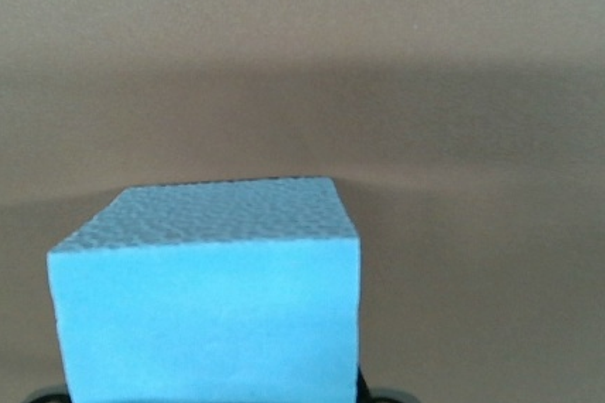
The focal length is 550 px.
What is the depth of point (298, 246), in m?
0.099
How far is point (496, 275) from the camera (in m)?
0.169
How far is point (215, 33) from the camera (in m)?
0.148
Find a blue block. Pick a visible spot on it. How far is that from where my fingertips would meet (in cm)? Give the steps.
Where the fingertips would meet: at (236, 359), depth ~ 16.4 cm
Blue block: at (209, 293), depth ~ 10.1 cm
Forward = object depth - fingertip depth = 10.1 - 16.4 = -6.3 cm
Right of the fingertips ~ -0.1 cm
Down from the fingertips ~ -3.5 cm
Total distance = sqrt(forward**2 + right**2 + down**2) = sqrt((-6.3)**2 + (-0.1)**2 + (-3.5)**2) = 7.2 cm
